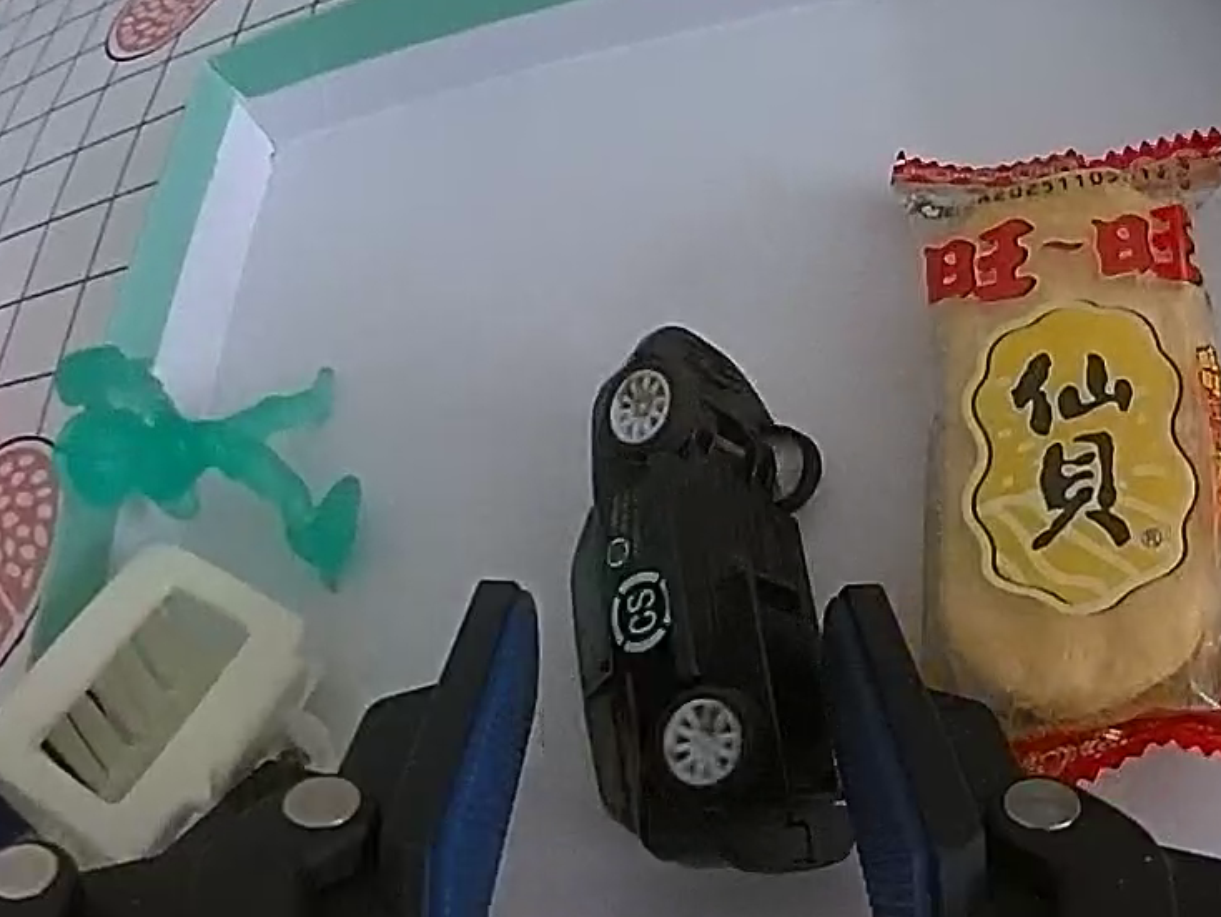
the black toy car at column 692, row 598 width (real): 2.9 cm
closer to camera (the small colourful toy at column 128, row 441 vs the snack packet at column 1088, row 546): the snack packet
